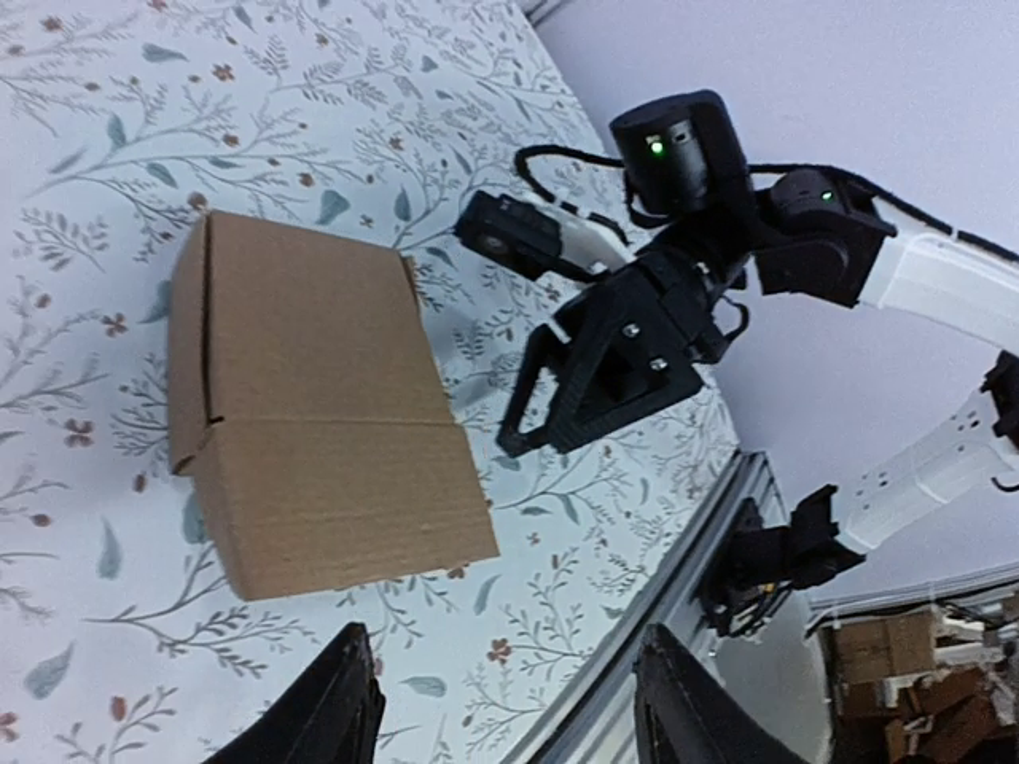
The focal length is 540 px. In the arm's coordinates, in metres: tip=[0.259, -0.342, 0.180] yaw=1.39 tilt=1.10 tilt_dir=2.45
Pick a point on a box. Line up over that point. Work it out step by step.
Box: at (320, 444)
Where the gripper would land: (233, 614)
Offset right in the picture ≈ -0.001 m
Offset up in the picture ≈ 0.064 m
Picture right, in the arm's axes = (cos(yaw), sin(yaw)) = (cos(1.39), sin(1.39)) = (0.180, 0.984)
Picture up, in the arm's axes = (-sin(yaw), cos(yaw)) = (-0.984, 0.180)
Move = offset right × picture right + offset up × picture up = -0.001 × (0.180, 0.984) + 0.064 × (-0.984, 0.180) = (-0.063, 0.011) m
New position = tip + move = (0.259, -0.342) + (-0.063, 0.011) = (0.196, -0.331) m
Distance to move = √((-0.063)² + 0.011²) = 0.064 m
Lined up before the move (within 0.02 m)? 0.064 ≥ 0.02, so no
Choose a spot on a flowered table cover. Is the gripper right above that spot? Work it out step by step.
Flowered table cover: at (352, 118)
Where the gripper would land: (233, 614)
Offset right in the picture ≈ 0.010 m
Offset up in the picture ≈ 0.333 m
Picture right, in the arm's axes = (cos(yaw), sin(yaw)) = (cos(1.39), sin(1.39)) = (0.180, 0.984)
Picture up, in the arm's axes = (-sin(yaw), cos(yaw)) = (-0.984, 0.180)
Move = offset right × picture right + offset up × picture up = 0.010 × (0.180, 0.984) + 0.333 × (-0.984, 0.180) = (-0.326, 0.070) m
New position = tip + move = (0.259, -0.342) + (-0.326, 0.070) = (-0.067, -0.272) m
Distance to move = √((-0.326)² + 0.070²) = 0.333 m
Lined up (within 0.02 m)? 0.333 ≥ 0.02, so no
